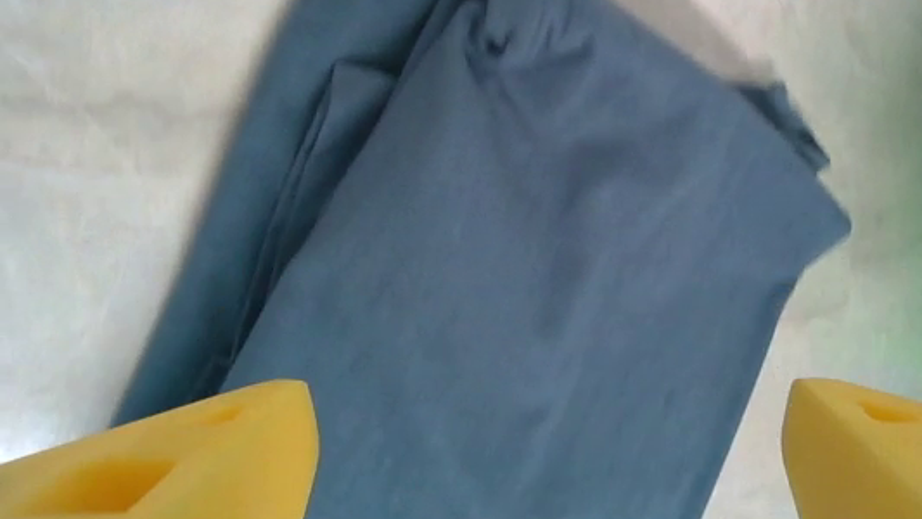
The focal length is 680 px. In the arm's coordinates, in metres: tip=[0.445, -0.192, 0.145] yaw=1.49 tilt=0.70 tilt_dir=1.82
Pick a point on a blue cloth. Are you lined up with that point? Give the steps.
Blue cloth: pixel (521, 239)
Going straight down, the gripper lands at: (269, 206)
Gap right in the image: about 0.063 m
Gap up in the image: about -0.016 m
Image right, in the arm's axes = (cos(yaw), sin(yaw)) = (cos(1.49), sin(1.49)) = (0.081, 0.997)
Image up, in the arm's axes = (-sin(yaw), cos(yaw)) = (-0.997, 0.081)
Move = gap right * image right + gap up * image up = 0.063 * (0.081, 0.997) + (-0.016) * (-0.997, 0.081) = (0.021, 0.062) m
Target = tip + move = (0.445, -0.192) + (0.021, 0.062) = (0.466, -0.130) m
Distance to move = sqrt(0.021^2 + 0.062^2) = 0.065 m
Lined up (within 0.02 m)? 0.065 >= 0.02, so no
